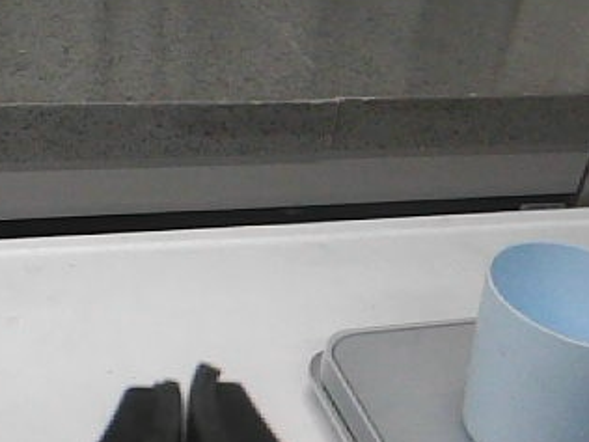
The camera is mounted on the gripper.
which is nearer, the scale @ <418, 431> or the cup @ <563, 359>
Answer: The cup.
Compute the depth of the point at <386, 19> in camera coordinates.
Answer: 741 millimetres.
Please tell me whether the point at <308, 418> or the point at <450, 116> is farther from the camera.
Answer: The point at <450, 116>.
distance from camera to the point at <219, 267>?
Answer: 584 millimetres.
Give me the range from the camera to the point at <327, 183>.
Answer: 646 millimetres.
